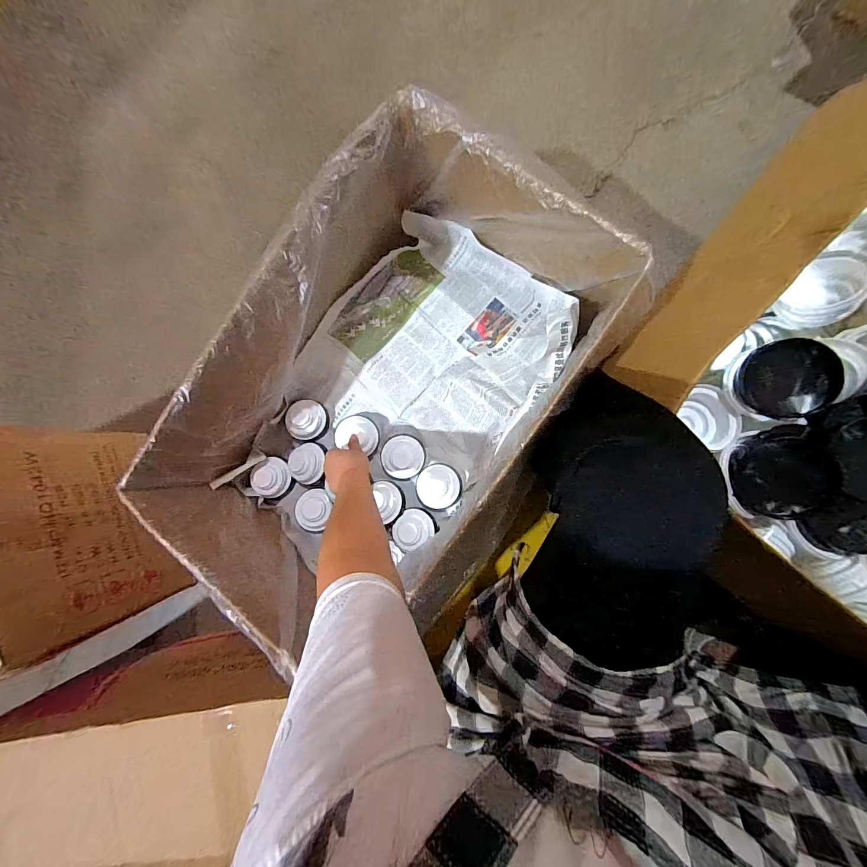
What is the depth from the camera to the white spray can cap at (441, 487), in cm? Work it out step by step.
Opposite edges: (438, 463), (438, 511)
Real span parallel to the image plane ≈ 9.1 cm
Span in pixels = 511 - 463 = 48 px
Focal length ≈ 370 px
Distance = focal length × real span / span in pixels = 370 × 9.1 / 48 = 70.1 cm
